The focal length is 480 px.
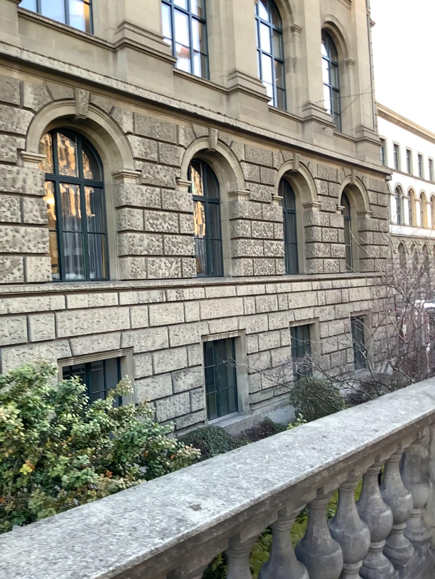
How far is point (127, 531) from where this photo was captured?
3.90ft

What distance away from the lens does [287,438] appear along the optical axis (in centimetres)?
192

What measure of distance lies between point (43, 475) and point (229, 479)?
93 centimetres

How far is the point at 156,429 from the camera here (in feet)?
8.08

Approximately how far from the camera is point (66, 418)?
219 cm

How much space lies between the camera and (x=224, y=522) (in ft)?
4.62

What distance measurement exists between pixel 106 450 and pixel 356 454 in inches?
44.8

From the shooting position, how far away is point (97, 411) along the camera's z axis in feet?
7.84

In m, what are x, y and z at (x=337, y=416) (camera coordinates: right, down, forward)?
(0.59, 0.65, 2.35)

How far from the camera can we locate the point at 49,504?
1951 millimetres

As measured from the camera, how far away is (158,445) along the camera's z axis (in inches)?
96.2

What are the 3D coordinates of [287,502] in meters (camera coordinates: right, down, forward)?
(0.26, 0.80, 1.74)

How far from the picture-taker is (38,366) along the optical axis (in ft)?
7.33

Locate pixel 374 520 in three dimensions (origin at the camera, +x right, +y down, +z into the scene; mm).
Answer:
(786, 1187, 2396)

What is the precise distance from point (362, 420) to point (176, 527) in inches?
49.1
